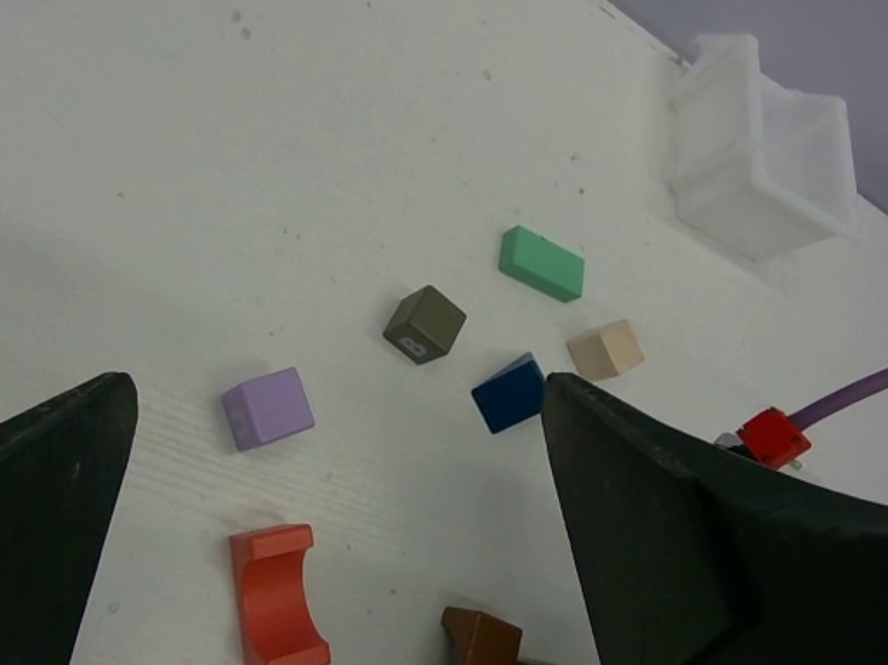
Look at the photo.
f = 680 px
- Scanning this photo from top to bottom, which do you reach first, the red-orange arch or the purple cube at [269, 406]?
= the purple cube
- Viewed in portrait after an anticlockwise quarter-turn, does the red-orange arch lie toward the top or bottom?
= bottom
